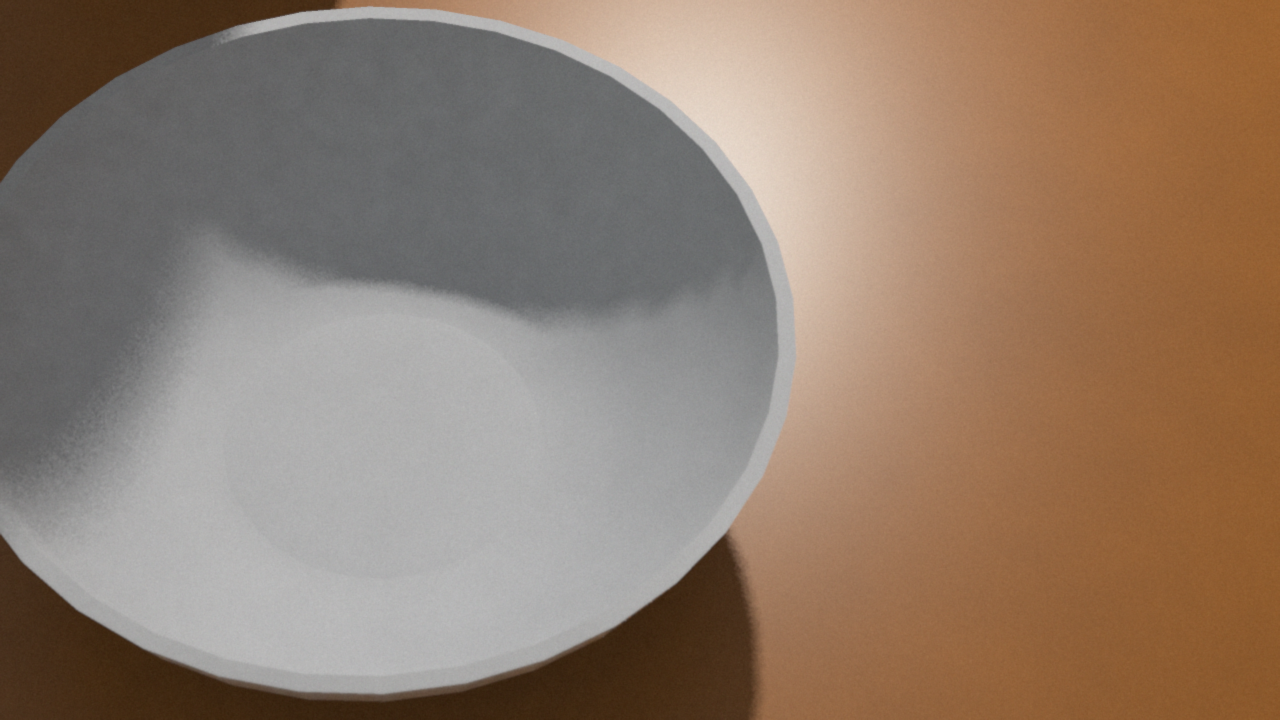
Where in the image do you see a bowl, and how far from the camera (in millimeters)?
(380, 352), 410 millimeters

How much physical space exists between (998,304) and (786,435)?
55 mm

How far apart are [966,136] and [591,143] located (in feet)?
0.302

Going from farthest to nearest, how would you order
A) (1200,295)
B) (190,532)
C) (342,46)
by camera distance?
(1200,295) > (342,46) > (190,532)

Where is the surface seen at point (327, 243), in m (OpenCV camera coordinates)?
(-0.061, -0.023, 0.418)

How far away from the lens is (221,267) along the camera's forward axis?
0.410 metres

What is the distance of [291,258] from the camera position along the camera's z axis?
1.364 ft

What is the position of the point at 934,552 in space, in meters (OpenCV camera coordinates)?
(0.054, 0.035, 0.396)

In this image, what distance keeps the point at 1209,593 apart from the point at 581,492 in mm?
116

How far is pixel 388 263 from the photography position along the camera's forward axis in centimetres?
41.9

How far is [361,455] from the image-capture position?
15.59 inches

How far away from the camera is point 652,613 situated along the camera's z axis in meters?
0.385

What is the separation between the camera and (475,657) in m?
0.355

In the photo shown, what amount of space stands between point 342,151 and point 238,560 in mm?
84

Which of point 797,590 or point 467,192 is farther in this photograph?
point 467,192

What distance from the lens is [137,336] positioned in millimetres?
398

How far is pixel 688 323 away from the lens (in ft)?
1.297

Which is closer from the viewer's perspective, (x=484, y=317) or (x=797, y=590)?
(x=797, y=590)
